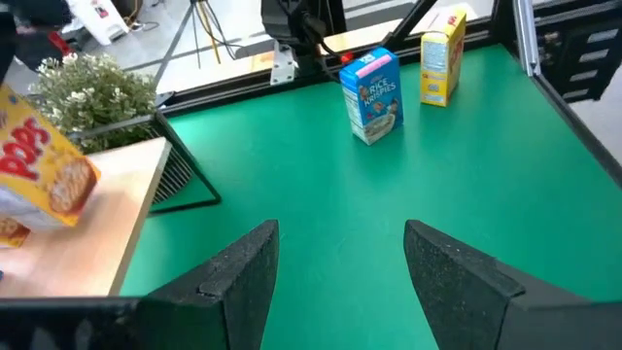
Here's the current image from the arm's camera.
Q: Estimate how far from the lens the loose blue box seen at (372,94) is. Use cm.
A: 44 centimetres.
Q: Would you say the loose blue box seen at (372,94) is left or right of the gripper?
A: Right.
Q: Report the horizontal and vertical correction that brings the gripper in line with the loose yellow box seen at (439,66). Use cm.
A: 17 centimetres right and 5 centimetres up.
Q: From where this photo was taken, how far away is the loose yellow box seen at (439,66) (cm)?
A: 45 centimetres.
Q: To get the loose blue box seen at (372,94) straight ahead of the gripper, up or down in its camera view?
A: Up.
